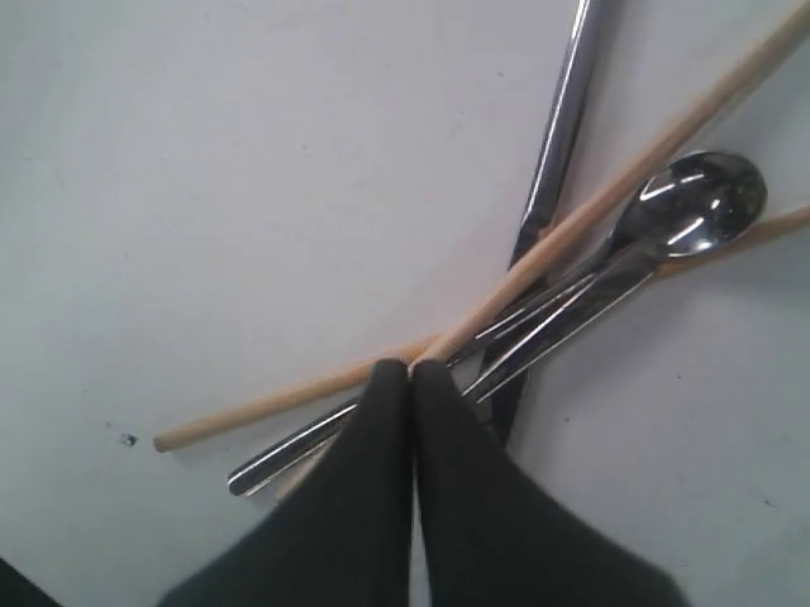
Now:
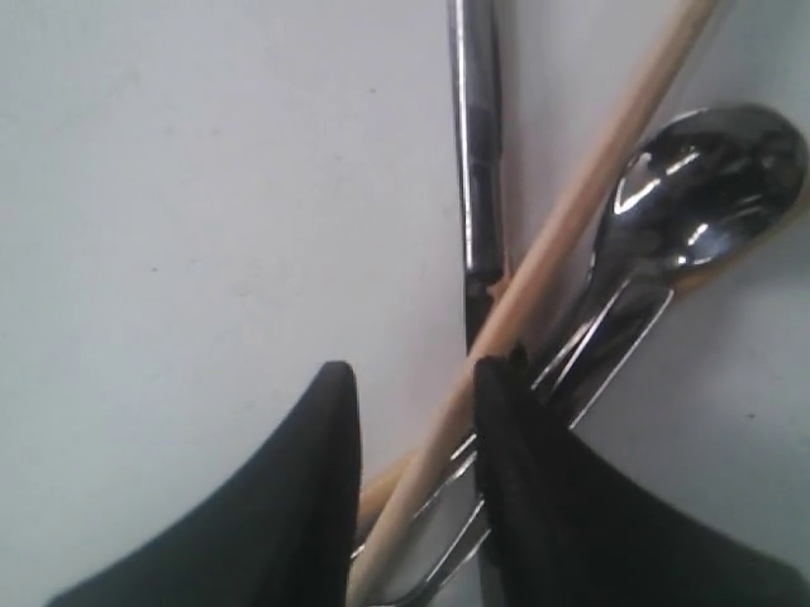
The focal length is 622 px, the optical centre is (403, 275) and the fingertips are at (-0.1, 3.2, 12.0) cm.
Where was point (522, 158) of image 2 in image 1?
[588, 147]
